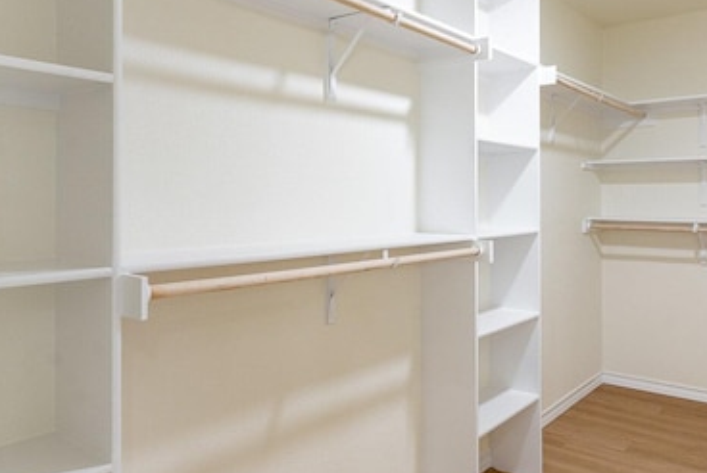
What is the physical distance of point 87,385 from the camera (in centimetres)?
129

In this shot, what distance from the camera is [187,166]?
5.39 ft

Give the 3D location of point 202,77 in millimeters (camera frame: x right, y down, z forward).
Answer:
(-413, -439, 1667)

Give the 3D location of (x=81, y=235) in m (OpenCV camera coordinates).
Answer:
(-0.56, -0.01, 1.28)

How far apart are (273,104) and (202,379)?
0.83 metres

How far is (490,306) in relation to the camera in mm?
2903

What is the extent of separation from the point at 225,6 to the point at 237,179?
1.62 feet

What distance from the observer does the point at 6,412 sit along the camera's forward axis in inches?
52.1

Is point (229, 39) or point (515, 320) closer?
point (229, 39)

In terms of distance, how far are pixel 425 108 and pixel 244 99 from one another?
0.88 meters

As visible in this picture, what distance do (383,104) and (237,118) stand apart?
0.67 m

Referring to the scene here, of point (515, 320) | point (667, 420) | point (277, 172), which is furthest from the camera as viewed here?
point (667, 420)

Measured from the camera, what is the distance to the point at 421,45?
7.13 feet

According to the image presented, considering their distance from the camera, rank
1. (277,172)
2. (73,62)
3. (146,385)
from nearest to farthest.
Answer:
(73,62) → (146,385) → (277,172)

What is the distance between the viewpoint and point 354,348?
7.19 feet

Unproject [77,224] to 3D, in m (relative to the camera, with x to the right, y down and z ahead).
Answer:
(-0.57, -0.03, 1.30)

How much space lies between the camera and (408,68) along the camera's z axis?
234 centimetres

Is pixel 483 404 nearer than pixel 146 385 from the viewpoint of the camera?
No

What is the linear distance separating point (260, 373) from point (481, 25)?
6.17ft

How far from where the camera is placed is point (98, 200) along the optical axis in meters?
1.24

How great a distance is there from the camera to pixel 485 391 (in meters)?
2.88

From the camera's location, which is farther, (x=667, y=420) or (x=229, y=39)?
(x=667, y=420)

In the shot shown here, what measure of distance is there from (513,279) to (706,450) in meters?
1.40
